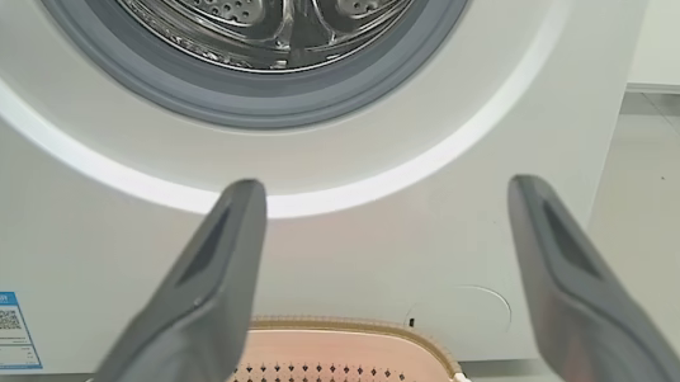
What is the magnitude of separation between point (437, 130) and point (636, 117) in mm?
933

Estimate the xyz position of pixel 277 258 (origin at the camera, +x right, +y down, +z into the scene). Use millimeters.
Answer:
(-57, 63, 588)

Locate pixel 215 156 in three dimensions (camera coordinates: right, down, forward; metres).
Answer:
(-0.105, -0.028, 0.529)

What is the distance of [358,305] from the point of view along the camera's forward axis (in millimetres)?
645

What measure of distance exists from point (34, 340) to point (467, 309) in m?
0.427

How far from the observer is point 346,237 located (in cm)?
58.4

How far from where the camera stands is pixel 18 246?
1.832ft

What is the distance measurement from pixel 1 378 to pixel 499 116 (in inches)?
22.10

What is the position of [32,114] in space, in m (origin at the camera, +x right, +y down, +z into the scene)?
(-0.241, -0.060, 0.495)

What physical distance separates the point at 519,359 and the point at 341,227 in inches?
13.68

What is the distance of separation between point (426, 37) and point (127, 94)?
0.244 meters

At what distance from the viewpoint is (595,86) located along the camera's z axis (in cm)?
48.7

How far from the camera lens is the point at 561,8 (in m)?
0.448

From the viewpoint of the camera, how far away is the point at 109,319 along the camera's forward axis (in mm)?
613

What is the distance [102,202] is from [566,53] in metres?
0.402

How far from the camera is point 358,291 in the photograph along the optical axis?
0.632 m

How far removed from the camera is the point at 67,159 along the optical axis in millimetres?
508

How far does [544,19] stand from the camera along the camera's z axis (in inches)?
17.95
